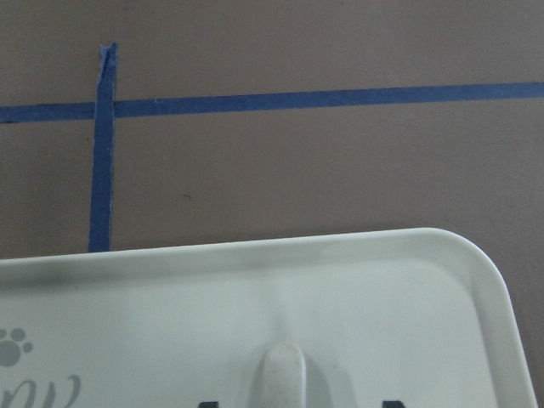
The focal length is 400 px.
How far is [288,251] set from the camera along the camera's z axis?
0.600ft

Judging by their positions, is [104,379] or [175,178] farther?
[175,178]

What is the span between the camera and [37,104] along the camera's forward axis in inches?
8.08

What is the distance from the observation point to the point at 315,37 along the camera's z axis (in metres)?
0.23

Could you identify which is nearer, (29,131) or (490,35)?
(29,131)

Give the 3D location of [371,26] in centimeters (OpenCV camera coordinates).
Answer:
(5.9, -10.6, 23.3)

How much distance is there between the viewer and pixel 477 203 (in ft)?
0.66

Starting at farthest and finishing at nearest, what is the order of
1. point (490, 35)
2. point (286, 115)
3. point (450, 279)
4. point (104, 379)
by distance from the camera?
point (490, 35), point (286, 115), point (450, 279), point (104, 379)

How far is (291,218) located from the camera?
194 mm

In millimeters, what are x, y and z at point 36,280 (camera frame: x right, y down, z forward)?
(-104, 32, 174)

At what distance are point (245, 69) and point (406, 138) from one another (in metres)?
0.10

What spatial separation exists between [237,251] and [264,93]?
90mm

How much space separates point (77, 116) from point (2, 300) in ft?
0.31

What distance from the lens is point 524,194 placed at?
0.672 ft

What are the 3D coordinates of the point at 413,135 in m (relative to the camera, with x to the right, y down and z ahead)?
(0.076, -0.038, 0.212)

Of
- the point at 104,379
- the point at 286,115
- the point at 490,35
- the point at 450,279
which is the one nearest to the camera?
the point at 104,379

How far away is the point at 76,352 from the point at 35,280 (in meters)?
0.04

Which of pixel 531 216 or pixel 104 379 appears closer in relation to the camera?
pixel 104 379

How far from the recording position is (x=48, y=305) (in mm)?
173

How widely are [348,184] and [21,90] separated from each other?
178 mm

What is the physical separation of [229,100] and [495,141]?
0.15m

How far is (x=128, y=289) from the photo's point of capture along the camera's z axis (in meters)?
0.18

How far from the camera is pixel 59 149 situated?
19.8 cm
